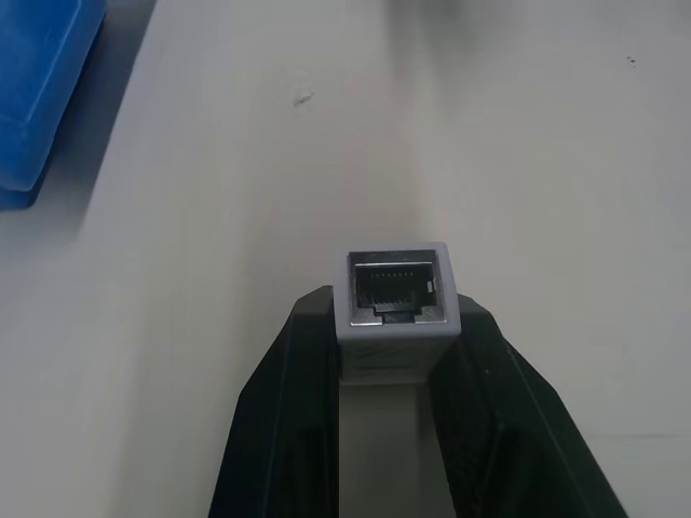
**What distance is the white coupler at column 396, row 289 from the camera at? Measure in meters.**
0.076 m

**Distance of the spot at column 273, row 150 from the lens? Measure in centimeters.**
13.6 cm

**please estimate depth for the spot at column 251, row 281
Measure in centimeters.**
11.5 cm

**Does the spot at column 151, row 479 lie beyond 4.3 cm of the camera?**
yes

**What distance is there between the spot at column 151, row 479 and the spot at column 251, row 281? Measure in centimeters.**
5.2 cm

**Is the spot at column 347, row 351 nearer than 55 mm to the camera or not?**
no

